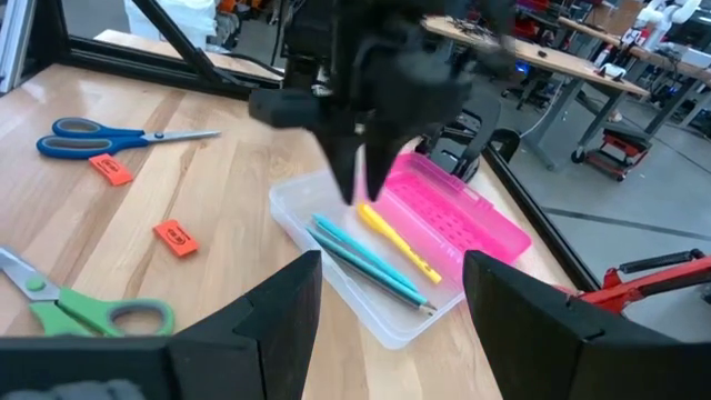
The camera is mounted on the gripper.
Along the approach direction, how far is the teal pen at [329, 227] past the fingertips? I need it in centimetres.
27
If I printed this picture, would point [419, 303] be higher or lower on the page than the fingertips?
lower
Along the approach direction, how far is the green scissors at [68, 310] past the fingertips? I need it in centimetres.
12
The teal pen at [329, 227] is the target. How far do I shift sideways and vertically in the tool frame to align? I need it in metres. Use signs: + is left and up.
0.04, -0.11
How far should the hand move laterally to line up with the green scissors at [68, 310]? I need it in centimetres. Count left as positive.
22
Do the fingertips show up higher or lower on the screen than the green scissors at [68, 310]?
higher
